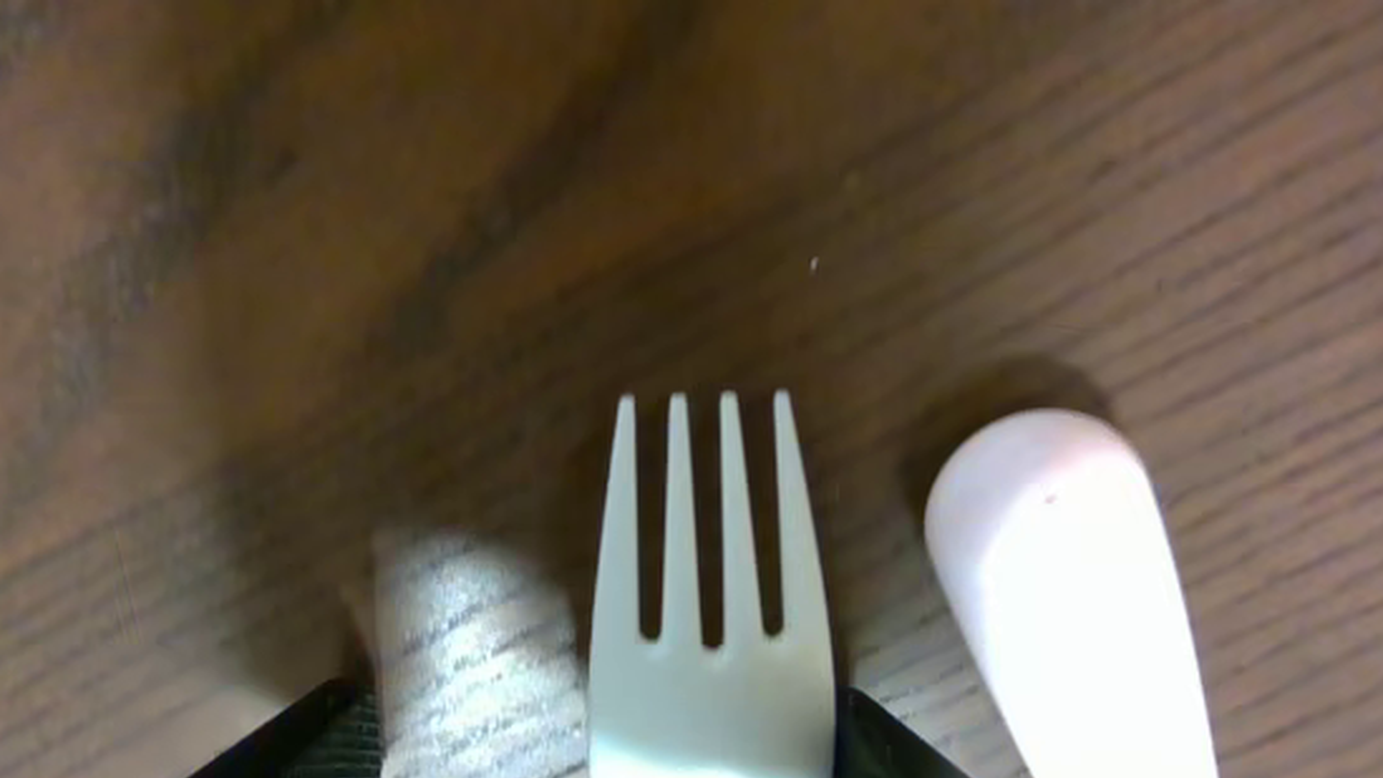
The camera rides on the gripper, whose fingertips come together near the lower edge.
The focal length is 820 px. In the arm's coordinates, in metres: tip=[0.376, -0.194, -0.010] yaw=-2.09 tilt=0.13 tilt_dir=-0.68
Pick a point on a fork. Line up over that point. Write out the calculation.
Fork: at (711, 718)
Spot straight below the gripper: (587, 749)
Error right in the image ≈ 0.012 m
Error up in the image ≈ 0.011 m
Image right, in the arm's axes = (cos(yaw), sin(yaw)) = (cos(-2.09), sin(-2.09)) = (-0.496, -0.868)
Image up, in the arm's axes = (-sin(yaw), cos(yaw)) = (0.868, -0.496)
Move = error right * image right + error up * image up = 0.012 * (-0.496, -0.868) + 0.011 * (0.868, -0.496) = (0.004, -0.016) m
New position = tip + move = (0.376, -0.194) + (0.004, -0.016) = (0.380, -0.210) m
Distance to move = sqrt(0.004^2 + (-0.016)^2) = 0.016 m
Lined up already (within 0.02 m)? 0.016 < 0.02, so yes
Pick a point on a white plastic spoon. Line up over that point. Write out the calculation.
White plastic spoon: at (1046, 540)
Spot straight below the gripper: (587, 749)
Error right in the image ≈ 0.044 m
Error up in the image ≈ 0.030 m
Image right, in the arm's axes = (cos(yaw), sin(yaw)) = (cos(-2.09), sin(-2.09)) = (-0.496, -0.868)
Image up, in the arm's axes = (-sin(yaw), cos(yaw)) = (0.868, -0.496)
Move = error right * image right + error up * image up = 0.044 * (-0.496, -0.868) + 0.030 * (0.868, -0.496) = (0.004, -0.053) m
New position = tip + move = (0.376, -0.194) + (0.004, -0.053) = (0.380, -0.247) m
Distance to move = sqrt(0.004^2 + (-0.053)^2) = 0.053 m
Lined up already (within 0.02 m)? 0.053 >= 0.02, so no
